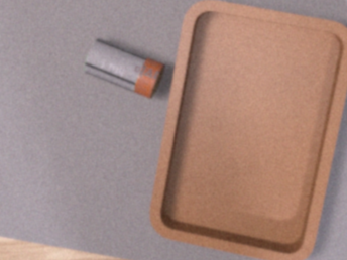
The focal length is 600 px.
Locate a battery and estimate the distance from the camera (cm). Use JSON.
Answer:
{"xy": [124, 68], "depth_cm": 40.5}

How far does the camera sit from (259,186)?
1.404 feet

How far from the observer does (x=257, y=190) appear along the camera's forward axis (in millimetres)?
429

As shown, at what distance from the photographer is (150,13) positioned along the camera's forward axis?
42.3 cm

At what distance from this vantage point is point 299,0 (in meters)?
0.406

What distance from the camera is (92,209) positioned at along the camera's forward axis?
1.486 ft

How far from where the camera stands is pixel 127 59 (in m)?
0.407

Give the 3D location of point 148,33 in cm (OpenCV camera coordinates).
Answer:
(-1.8, -6.9, 42.5)

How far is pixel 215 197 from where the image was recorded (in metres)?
0.434

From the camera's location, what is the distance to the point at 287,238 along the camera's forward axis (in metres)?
0.431

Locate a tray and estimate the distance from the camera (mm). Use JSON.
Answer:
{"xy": [251, 130], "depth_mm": 422}

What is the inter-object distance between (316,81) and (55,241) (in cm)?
22.5

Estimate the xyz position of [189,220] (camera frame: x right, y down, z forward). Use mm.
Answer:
(11, 66, 440)
